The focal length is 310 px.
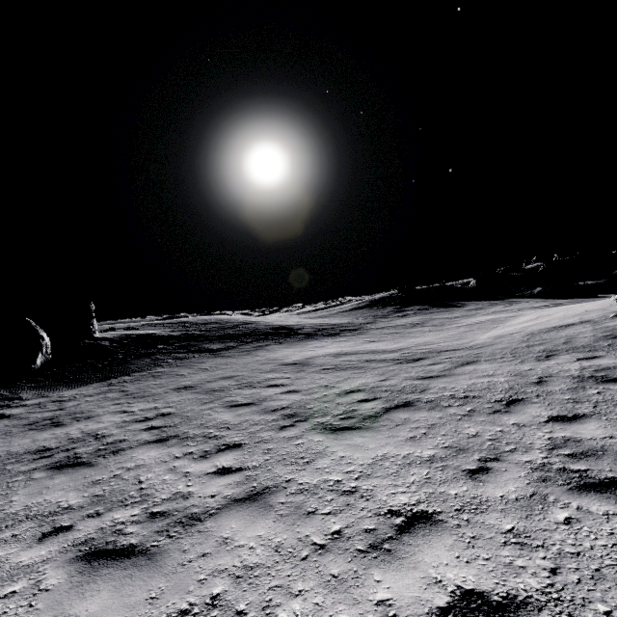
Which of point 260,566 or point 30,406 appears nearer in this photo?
point 260,566

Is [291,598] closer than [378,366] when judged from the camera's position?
Yes

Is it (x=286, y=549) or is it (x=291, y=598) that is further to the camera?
(x=286, y=549)

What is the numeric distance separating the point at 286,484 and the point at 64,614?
2618 mm

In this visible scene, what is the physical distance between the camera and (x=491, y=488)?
3.76 metres

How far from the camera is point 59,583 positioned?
130 inches

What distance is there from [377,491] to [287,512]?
3.92 ft

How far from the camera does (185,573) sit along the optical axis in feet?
10.4

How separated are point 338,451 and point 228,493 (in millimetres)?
1940

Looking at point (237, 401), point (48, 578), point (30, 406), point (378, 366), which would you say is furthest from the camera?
point (30, 406)

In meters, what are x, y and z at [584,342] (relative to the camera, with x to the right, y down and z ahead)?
(8.38, 1.04, 9.36)

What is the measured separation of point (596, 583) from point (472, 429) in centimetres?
310

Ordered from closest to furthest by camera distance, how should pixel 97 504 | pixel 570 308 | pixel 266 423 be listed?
pixel 97 504 → pixel 266 423 → pixel 570 308

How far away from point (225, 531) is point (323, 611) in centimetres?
167

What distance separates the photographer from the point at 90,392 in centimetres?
1373

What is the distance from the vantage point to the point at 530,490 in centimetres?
361

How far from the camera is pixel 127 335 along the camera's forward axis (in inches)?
969

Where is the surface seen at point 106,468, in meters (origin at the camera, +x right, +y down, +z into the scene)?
(-4.07, 3.22, 6.22)

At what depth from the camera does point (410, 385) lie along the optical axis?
349 inches

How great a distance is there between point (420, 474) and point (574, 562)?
183 centimetres

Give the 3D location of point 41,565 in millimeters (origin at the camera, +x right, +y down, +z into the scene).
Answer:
(-3136, 3022, 3629)

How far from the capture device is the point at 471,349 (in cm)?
1205

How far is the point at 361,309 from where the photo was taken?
3784 centimetres
